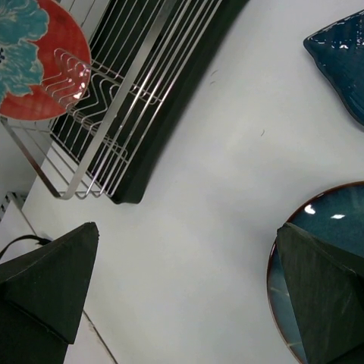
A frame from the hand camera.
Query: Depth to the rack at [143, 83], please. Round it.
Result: 18 in
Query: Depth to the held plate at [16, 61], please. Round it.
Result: 21 in
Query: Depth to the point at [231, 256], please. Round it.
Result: 16 in
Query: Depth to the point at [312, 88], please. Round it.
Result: 15 in
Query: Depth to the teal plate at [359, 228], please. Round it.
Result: 12 in
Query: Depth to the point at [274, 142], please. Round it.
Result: 15 in
